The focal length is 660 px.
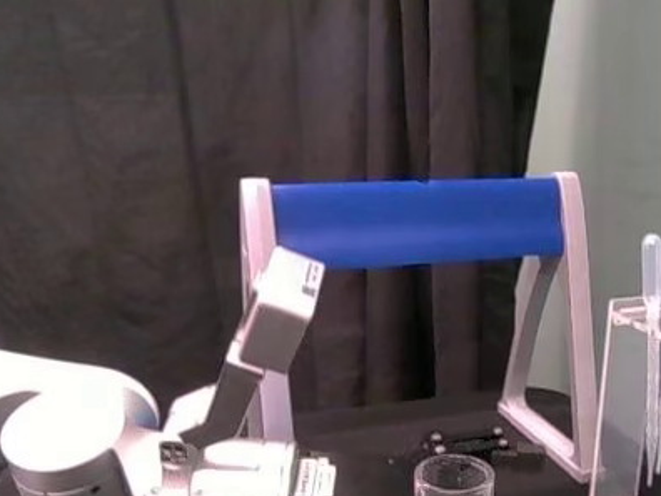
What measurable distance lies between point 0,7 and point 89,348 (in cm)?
57.2

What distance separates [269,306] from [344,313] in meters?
0.838

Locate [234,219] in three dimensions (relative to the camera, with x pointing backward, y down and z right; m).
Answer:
(-1.197, -0.047, -0.165)

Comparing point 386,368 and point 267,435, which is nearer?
point 267,435

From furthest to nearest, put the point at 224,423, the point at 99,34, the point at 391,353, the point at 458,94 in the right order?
the point at 99,34 > the point at 391,353 > the point at 458,94 > the point at 224,423

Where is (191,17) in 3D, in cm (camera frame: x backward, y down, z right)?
(-114.3, -37.1, -22.2)

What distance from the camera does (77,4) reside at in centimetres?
113.9

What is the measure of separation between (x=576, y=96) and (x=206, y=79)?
26.00 inches

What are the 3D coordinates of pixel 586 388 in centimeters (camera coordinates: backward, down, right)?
(-56.6, 12.7, 23.2)

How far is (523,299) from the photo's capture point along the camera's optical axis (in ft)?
2.222

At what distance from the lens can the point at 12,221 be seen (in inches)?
47.20

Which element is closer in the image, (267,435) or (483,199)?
(267,435)

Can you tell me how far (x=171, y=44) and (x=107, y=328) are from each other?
50.4cm

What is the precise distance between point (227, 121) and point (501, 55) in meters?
0.503

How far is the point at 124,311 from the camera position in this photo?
1223 millimetres

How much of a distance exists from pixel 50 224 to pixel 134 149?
0.644ft

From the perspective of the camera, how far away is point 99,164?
1.179 m

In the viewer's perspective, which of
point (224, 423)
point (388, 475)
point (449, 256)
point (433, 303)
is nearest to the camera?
point (224, 423)

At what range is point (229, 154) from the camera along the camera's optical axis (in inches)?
46.64

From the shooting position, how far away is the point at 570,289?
572 millimetres

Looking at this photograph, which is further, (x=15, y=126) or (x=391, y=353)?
(x=15, y=126)

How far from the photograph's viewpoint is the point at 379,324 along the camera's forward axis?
3.405ft

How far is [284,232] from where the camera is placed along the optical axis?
511 mm
